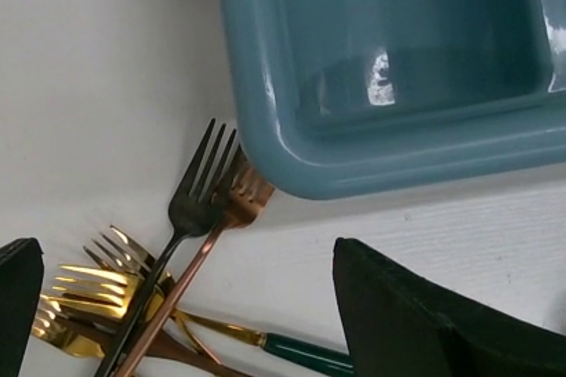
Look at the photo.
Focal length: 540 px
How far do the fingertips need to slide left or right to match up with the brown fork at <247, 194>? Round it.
Maybe 3 cm to the right.
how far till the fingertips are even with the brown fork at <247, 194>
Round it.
9 cm from the fingertips.
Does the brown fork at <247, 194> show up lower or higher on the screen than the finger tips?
In the picture, the brown fork at <247, 194> appears higher than the finger tips.
